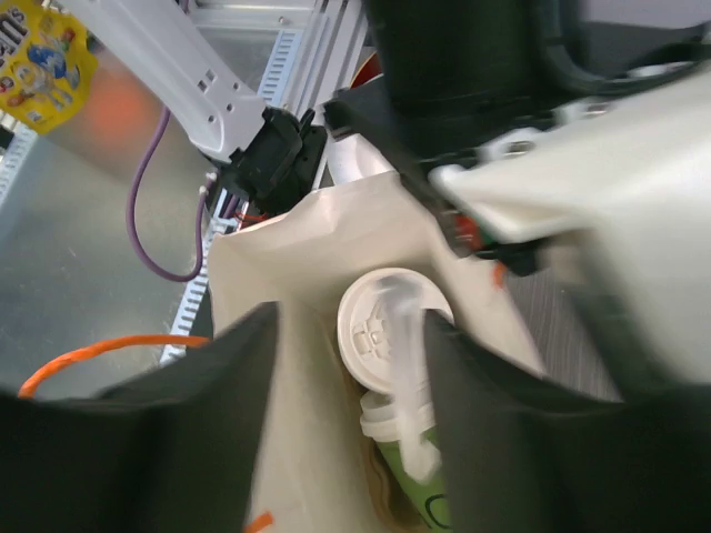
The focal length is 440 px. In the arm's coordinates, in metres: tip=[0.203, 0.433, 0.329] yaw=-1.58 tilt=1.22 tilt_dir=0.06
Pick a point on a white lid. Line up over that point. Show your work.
White lid: pixel (363, 344)
Where the gripper would land: (390, 369)
Error right in the image ~ -0.017 m
Error up in the image ~ 0.016 m
Image right, in the arm's axes = (cos(yaw), sin(yaw)) = (cos(-1.58), sin(-1.58)) = (-0.009, -1.000)
Image up, in the arm's axes = (-sin(yaw), cos(yaw)) = (1.000, -0.009)
Move = error right * image right + error up * image up = -0.017 * (-0.009, -1.000) + 0.016 * (1.000, -0.009) = (0.016, 0.017) m
Target = tip + move = (0.203, 0.433) + (0.016, 0.017) = (0.219, 0.450) m
Length of the move = sqrt(0.016**2 + 0.017**2) = 0.023 m
Lined up before moving (within 0.02 m)? 0.023 >= 0.02, so no
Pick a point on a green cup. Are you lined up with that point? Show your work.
Green cup: pixel (428, 499)
Where the gripper would land: (390, 369)
Error right in the image ~ 0.022 m
Error up in the image ~ -0.086 m
Image right, in the arm's axes = (cos(yaw), sin(yaw)) = (cos(-1.58), sin(-1.58)) = (-0.009, -1.000)
Image up, in the arm's axes = (-sin(yaw), cos(yaw)) = (1.000, -0.009)
Move = error right * image right + error up * image up = 0.022 * (-0.009, -1.000) + (-0.086) * (1.000, -0.009) = (-0.086, -0.021) m
Target = tip + move = (0.203, 0.433) + (-0.086, -0.021) = (0.117, 0.412) m
Length of the move = sqrt((-0.086)**2 + (-0.021)**2) = 0.089 m
Lined up (within 0.02 m)? 0.089 >= 0.02, so no
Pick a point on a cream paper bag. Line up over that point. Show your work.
Cream paper bag: pixel (300, 260)
Where the gripper would land: (390, 369)
Error right in the image ~ -0.054 m
Error up in the image ~ 0.065 m
Image right, in the arm's axes = (cos(yaw), sin(yaw)) = (cos(-1.58), sin(-1.58)) = (-0.009, -1.000)
Image up, in the arm's axes = (-sin(yaw), cos(yaw)) = (1.000, -0.009)
Move = error right * image right + error up * image up = -0.054 * (-0.009, -1.000) + 0.065 * (1.000, -0.009) = (0.065, 0.053) m
Target = tip + move = (0.203, 0.433) + (0.065, 0.053) = (0.268, 0.486) m
Length of the move = sqrt(0.065**2 + 0.053**2) = 0.084 m
Lined up before moving (within 0.02 m)? 0.084 >= 0.02, so no
